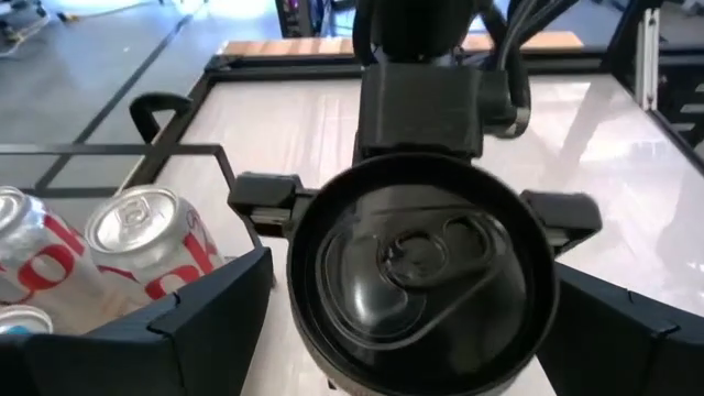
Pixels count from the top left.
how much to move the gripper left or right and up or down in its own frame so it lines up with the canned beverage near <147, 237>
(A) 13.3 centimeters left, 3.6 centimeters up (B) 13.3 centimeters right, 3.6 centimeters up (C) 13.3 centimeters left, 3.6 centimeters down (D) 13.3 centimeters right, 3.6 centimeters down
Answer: (C) 13.3 centimeters left, 3.6 centimeters down
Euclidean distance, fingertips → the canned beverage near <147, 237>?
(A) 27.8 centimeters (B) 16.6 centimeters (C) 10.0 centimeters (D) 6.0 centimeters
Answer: (B) 16.6 centimeters
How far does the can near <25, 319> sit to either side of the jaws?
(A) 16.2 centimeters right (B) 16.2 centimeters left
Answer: (B) 16.2 centimeters left
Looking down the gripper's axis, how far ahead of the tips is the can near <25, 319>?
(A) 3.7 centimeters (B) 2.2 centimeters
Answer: (A) 3.7 centimeters
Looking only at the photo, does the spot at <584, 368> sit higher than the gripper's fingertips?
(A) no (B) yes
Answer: (A) no
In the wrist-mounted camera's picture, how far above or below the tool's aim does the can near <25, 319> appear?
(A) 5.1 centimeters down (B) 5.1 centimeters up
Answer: (A) 5.1 centimeters down
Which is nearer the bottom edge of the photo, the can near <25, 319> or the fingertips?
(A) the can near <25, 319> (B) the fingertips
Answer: (A) the can near <25, 319>
